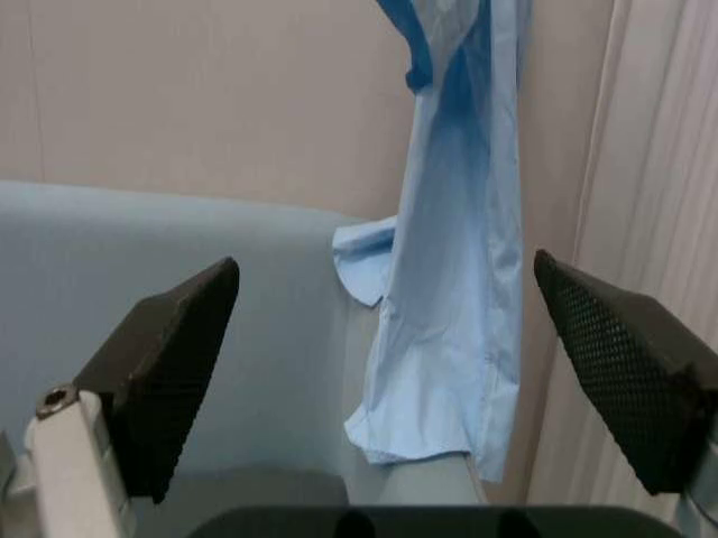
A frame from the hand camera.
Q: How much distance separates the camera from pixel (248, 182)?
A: 66.5 centimetres
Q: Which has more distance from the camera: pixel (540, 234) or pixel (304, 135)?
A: pixel (540, 234)
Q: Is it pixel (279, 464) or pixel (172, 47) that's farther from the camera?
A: pixel (279, 464)
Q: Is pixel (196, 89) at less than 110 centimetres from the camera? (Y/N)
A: Y
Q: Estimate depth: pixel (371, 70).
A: 67.1 centimetres
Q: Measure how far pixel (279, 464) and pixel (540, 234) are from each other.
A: 66.6 centimetres
